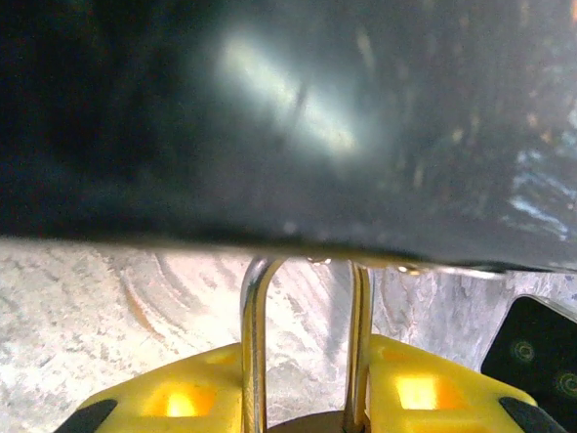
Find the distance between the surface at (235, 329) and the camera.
Roughly 14.0 cm from the viewpoint.

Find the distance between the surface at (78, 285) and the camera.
Roughly 10.0 cm from the viewpoint.

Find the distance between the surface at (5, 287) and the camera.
Roughly 8.9 cm from the viewpoint.

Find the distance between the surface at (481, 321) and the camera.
Roughly 33.6 cm from the viewpoint.

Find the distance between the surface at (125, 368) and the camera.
Roughly 11.5 cm from the viewpoint.

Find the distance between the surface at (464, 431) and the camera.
Roughly 5.7 cm from the viewpoint.

